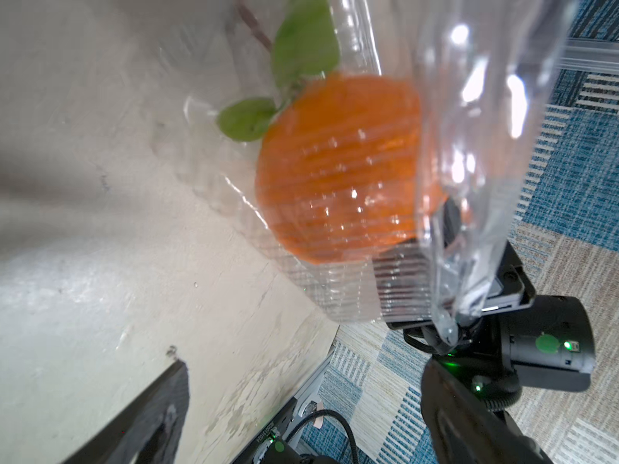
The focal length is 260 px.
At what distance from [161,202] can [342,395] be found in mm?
710

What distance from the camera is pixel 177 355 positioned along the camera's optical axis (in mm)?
174

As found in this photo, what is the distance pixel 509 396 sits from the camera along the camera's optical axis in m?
0.222

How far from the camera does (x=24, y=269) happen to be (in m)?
0.090

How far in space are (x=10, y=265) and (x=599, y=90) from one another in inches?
30.44

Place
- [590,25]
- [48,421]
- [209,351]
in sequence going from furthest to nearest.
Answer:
[590,25]
[209,351]
[48,421]

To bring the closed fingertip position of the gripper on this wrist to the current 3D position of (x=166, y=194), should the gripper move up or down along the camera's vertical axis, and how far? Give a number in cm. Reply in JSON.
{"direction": "up", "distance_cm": 6.5}

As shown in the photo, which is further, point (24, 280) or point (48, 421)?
point (48, 421)

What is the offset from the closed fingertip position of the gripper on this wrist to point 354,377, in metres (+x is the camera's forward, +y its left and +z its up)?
(0.570, -0.114, -0.296)

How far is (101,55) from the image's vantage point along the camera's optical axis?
0.084m

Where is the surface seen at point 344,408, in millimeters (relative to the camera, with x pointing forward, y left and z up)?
(678, -89, -423)

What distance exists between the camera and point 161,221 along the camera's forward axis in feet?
0.414

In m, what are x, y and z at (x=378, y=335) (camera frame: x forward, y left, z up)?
(0.640, -0.168, -0.235)

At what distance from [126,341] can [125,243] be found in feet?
0.178

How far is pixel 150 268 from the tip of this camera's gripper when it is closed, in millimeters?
92

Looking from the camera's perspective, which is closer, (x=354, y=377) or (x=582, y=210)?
(x=582, y=210)

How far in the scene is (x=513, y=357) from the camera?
8.77 inches

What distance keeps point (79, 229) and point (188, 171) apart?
0.049 meters

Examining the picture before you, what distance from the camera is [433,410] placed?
9.5cm

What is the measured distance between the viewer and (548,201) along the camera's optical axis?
0.497 m

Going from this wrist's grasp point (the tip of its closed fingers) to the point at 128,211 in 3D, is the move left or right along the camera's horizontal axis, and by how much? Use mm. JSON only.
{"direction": "left", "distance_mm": 77}

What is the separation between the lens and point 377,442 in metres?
0.641

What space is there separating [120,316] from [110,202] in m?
0.057

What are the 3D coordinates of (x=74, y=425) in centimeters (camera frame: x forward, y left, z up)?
(12.9, 11.7, -9.0)

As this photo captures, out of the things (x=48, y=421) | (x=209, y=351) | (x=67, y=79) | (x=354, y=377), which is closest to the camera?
(x=67, y=79)

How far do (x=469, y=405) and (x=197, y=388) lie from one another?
0.203 m

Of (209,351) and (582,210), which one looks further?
(582,210)
